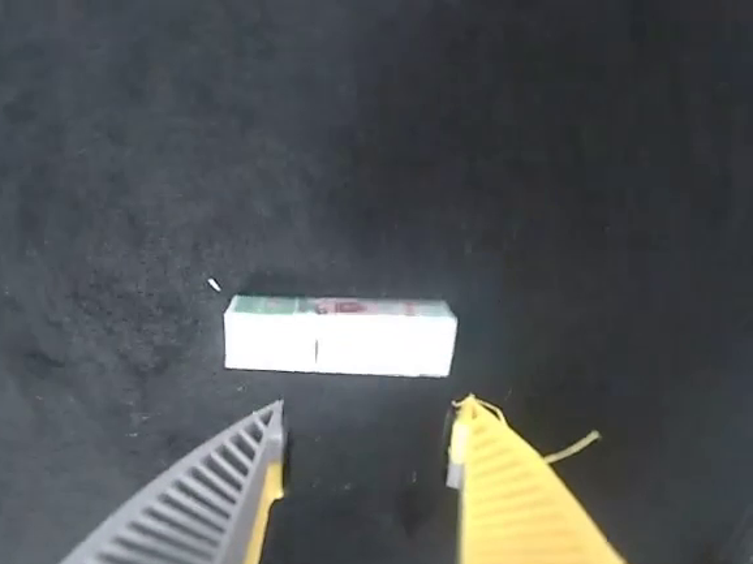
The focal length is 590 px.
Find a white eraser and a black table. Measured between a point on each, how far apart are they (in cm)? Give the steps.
White eraser: at (339, 336), depth: about 22.6 cm
Black table: at (77, 158), depth: about 21.3 cm
Difference across the image: about 11.4 cm
Depth difference = 22.6 - 21.3 = 1.3 cm
Distance = sqrt(difference across the image^2 + depth difference^2) = sqrt(11.4^2 + 1.3^2) = 11.5 cm
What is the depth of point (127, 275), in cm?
23.0
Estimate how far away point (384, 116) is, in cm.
20.8
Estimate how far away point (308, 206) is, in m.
0.22
